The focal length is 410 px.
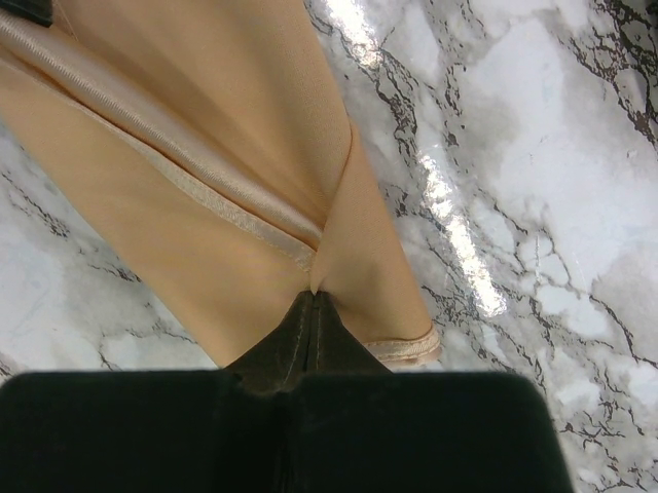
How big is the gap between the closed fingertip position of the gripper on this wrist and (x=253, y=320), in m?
0.025

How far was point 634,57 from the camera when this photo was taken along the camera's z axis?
12.4 centimetres

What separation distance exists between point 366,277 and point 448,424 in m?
0.107

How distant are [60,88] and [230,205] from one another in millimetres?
60

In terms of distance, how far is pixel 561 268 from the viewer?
5.84 inches

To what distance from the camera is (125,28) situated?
124 millimetres

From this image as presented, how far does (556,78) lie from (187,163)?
4.72 inches

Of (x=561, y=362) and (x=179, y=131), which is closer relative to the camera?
(x=179, y=131)

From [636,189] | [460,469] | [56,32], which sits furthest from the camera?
[636,189]

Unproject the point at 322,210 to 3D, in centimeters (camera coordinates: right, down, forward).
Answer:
(-0.3, -1.3, 13.7)

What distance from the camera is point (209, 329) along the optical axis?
5.94 inches

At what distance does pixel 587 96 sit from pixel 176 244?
146 mm

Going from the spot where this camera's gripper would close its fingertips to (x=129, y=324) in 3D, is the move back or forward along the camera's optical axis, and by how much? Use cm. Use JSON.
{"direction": "forward", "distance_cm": 1.9}

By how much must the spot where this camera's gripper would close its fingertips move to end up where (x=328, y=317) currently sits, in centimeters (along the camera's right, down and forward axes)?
(0.5, 0.0, -3.5)

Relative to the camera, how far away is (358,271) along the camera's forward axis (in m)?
0.137

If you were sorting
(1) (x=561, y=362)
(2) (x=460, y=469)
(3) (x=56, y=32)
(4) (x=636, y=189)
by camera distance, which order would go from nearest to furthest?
(2) (x=460, y=469) < (3) (x=56, y=32) < (4) (x=636, y=189) < (1) (x=561, y=362)

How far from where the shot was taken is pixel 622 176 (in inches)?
5.35

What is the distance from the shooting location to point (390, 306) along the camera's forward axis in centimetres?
14.0

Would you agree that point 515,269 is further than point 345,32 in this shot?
Yes

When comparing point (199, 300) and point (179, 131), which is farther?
point (199, 300)

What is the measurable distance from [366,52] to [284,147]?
40mm

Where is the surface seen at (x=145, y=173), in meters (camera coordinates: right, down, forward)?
(-0.060, -0.024, 0.129)

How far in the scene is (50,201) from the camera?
152mm

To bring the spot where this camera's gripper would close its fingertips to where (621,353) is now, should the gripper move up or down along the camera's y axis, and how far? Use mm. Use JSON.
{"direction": "down", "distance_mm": 22}

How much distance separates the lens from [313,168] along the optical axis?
13.2 centimetres

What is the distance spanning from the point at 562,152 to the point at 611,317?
0.069m

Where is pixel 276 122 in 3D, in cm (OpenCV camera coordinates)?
(-1.8, -4.0, 12.9)
